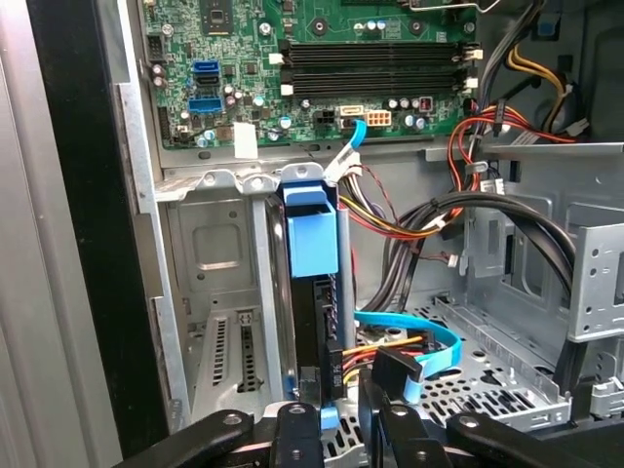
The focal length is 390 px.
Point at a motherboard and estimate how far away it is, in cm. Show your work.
Location: (295, 68)
Endpoints: (150, 74), (473, 74)
Apparent size = 473 - 150 = 323 px
Physical size ≈ 23.4 cm
Depth = focal length · physical size / apparent size = 390 · 23.4 / 323 = 28.3 cm
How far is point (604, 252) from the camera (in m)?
0.188
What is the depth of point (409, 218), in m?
0.287
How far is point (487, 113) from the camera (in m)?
0.288
